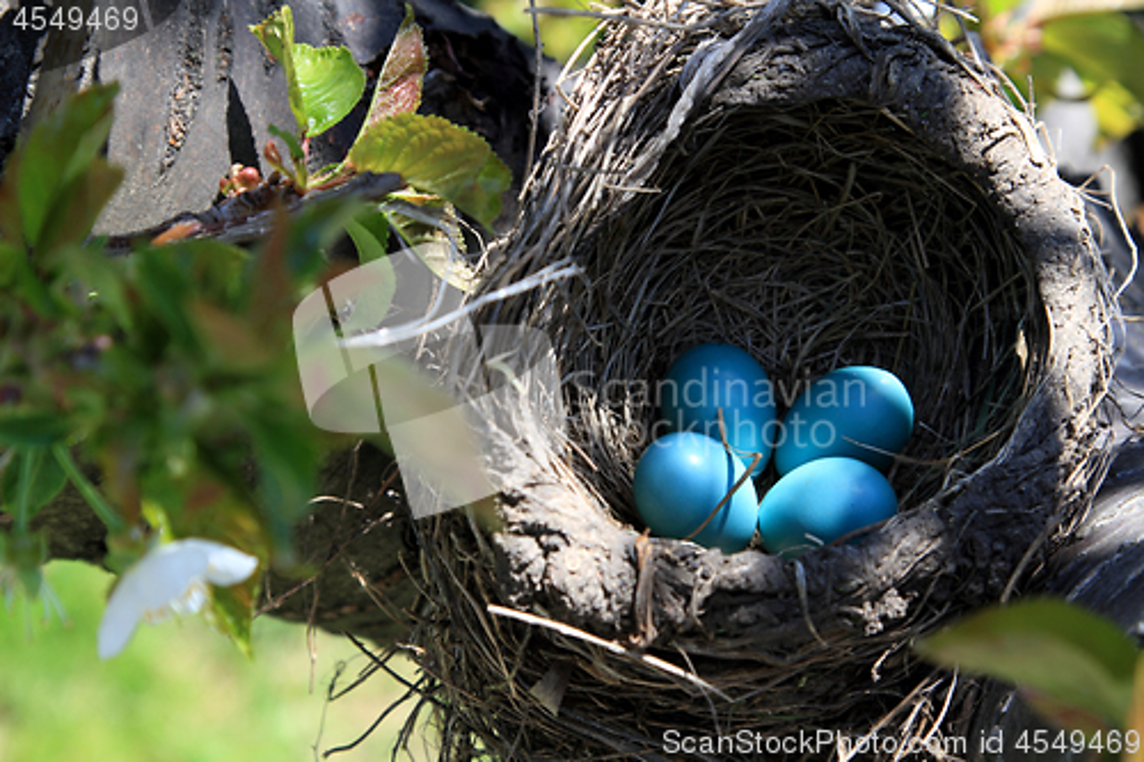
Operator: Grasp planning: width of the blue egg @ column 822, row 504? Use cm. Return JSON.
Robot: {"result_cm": 1.9}
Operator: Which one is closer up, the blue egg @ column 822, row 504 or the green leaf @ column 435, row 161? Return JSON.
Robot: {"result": "green leaf"}
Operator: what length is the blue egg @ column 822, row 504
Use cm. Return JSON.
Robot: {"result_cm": 3.2}
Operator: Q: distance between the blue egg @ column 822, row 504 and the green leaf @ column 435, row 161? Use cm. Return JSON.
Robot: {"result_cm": 11.9}
